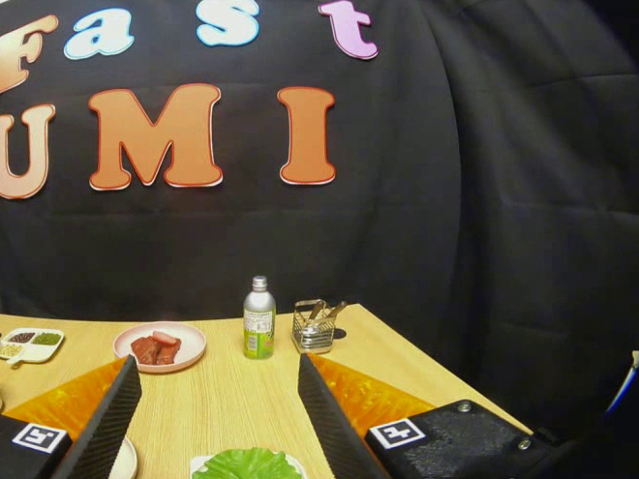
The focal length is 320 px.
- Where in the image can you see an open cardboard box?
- I don't see an open cardboard box.
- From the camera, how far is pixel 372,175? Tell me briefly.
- The estimated depth of pixel 372,175 from the camera is 0.923 m.
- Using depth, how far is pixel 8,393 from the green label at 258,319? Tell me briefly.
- The real-world distance between pixel 8,393 and the green label at 258,319 is approximately 0.532 m.
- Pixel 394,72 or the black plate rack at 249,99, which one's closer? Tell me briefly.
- I don't see any black plate rack in this image.
